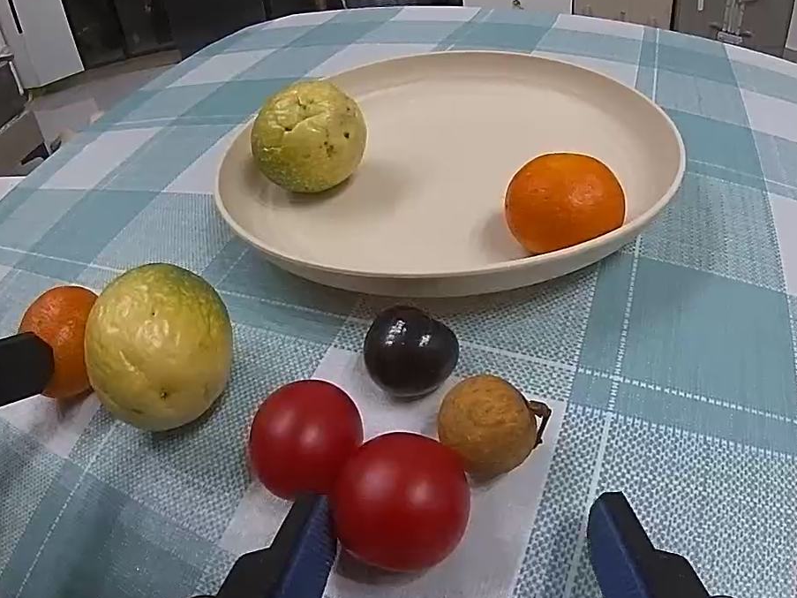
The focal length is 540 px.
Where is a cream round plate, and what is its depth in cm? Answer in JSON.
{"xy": [453, 122], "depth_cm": 25.2}
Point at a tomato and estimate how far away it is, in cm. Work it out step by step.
Position in the image: (399, 496)
Edge pixels: (382, 568), (420, 435)
Size in the image = sqrt((420 - 382)^2 + (568 - 435)^2) = 138 px
Actual size ≈ 3.0 cm
Distance = focal length * actual size / size in the image = 540 * 3.0 / 138 = 11.7 cm
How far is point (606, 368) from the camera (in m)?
0.159
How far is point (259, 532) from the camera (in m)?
0.132
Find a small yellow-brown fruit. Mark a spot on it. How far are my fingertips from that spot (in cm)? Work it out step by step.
Where the fingertips would meet: pixel (467, 522), depth ≈ 12.9 cm
Small yellow-brown fruit: pixel (487, 421), depth ≈ 12.2 cm
Ahead = object depth - fingertip depth = 12.2 - 12.9 = -0.7 cm
Right of the fingertips ≈ 0.4 cm
Down from the fingertips ≈ -2.5 cm
Distance = sqrt(ahead^2 + right^2 + down^2) = sqrt((-0.7)^2 + 0.4^2 + (-2.5)^2) = 2.6 cm
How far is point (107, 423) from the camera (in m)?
0.155
